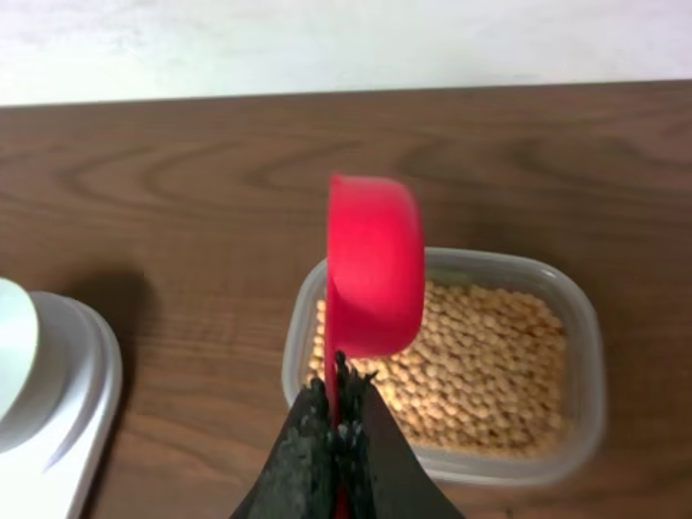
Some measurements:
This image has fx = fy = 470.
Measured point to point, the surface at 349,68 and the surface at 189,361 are 29.6 cm apart.
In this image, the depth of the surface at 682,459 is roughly 27.4 cm.
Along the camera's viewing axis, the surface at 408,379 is 25.4 cm out.
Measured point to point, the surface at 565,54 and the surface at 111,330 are 43.4 cm apart.
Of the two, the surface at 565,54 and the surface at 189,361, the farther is the surface at 565,54.
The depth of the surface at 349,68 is 43.7 cm.
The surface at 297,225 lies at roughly 38.6 cm from the camera.
